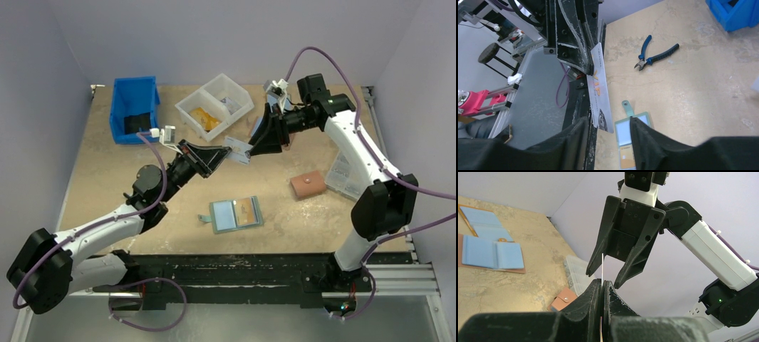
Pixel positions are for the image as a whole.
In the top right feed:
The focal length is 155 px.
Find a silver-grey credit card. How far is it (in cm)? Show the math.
Position in the image: (600, 95)
Opposite edges: (592, 49), (603, 130)
Size in pixels = sqrt((603 - 592)**2 + (130 - 49)**2) = 82 px
Real size ~ 8.6 cm
Distance from the camera = focal length * real size / size in pixels = 155 * 8.6 / 82 = 16.3 cm
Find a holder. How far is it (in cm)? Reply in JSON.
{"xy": [625, 134], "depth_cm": 42.0}
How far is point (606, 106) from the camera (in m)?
0.146
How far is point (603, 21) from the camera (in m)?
0.774
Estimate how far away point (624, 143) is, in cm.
41.4
